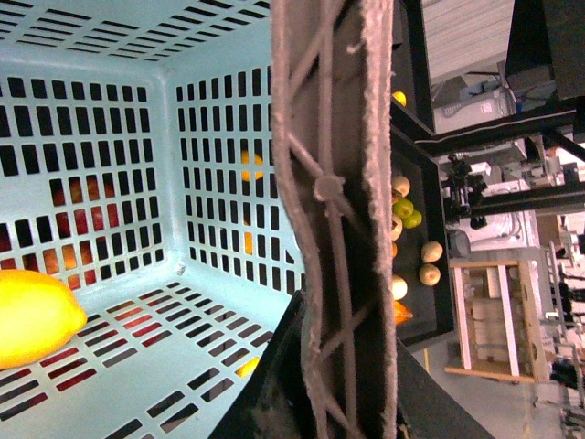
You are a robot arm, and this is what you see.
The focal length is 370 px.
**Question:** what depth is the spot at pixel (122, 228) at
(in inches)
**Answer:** ~12.7 inches

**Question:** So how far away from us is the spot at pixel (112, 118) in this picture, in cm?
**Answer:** ~30.4 centimeters

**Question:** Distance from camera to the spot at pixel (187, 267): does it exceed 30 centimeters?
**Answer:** yes

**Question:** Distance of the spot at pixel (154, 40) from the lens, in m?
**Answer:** ~0.254 meters

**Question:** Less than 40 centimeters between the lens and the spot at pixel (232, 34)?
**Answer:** yes

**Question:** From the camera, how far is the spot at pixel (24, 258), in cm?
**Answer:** ~26.8 centimeters

